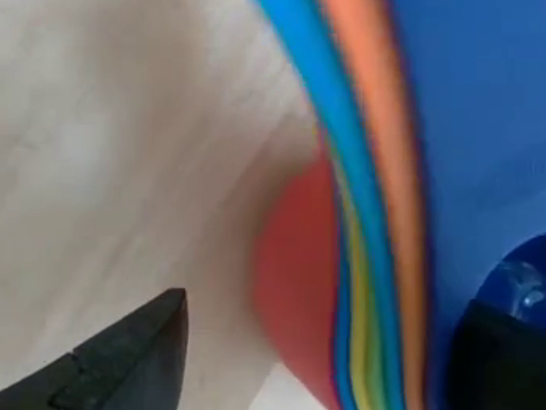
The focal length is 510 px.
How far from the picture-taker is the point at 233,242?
0.133m

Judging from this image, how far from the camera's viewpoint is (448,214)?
82 millimetres

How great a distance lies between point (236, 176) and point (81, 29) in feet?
0.161

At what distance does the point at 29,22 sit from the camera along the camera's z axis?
101 millimetres

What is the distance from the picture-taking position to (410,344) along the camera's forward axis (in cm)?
8.8

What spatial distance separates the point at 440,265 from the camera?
0.083 meters

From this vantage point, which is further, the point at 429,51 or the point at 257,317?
the point at 257,317

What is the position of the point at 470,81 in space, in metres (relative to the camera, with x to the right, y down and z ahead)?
(0.031, -0.019, 0.081)

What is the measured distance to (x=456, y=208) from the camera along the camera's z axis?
8.3 centimetres

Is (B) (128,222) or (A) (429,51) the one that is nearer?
(A) (429,51)

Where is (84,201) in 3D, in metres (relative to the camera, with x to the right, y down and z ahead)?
(-0.042, -0.001, 0.111)

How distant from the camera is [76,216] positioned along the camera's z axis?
11.0 centimetres

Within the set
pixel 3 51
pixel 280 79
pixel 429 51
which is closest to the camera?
pixel 429 51

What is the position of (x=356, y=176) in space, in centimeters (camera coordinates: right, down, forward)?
(1.4, -0.5, 8.4)

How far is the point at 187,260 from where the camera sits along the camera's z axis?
126mm

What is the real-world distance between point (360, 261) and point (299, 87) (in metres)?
0.063

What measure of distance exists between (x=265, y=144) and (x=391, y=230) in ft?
0.190

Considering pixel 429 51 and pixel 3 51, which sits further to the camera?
pixel 3 51

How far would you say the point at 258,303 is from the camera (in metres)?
0.136

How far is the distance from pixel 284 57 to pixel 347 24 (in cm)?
6.0

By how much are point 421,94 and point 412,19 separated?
11 mm

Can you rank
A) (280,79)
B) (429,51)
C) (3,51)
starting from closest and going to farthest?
1. (429,51)
2. (3,51)
3. (280,79)

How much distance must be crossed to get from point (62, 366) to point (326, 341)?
5.5 cm
